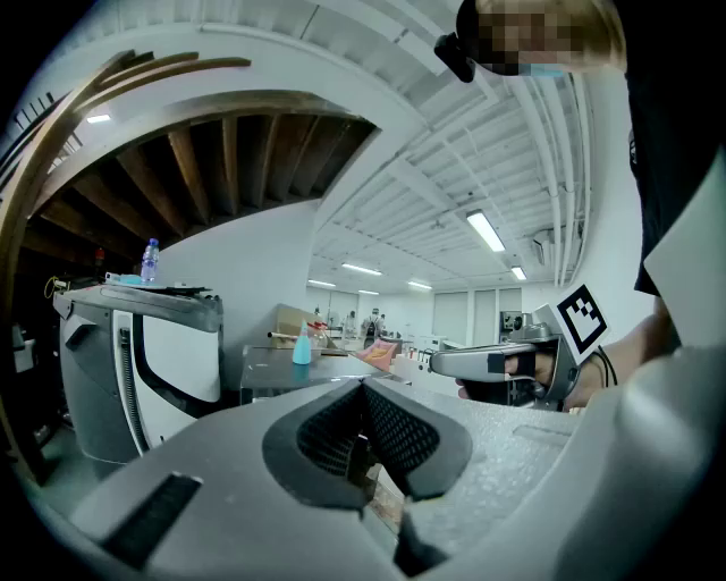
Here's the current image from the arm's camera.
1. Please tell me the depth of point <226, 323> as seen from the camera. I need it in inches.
around 58.0 inches
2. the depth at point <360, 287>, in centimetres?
around 512.1 centimetres
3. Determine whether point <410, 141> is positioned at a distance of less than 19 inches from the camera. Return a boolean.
false
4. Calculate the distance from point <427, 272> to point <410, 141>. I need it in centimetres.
around 432.7 centimetres
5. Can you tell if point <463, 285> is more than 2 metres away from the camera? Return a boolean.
true
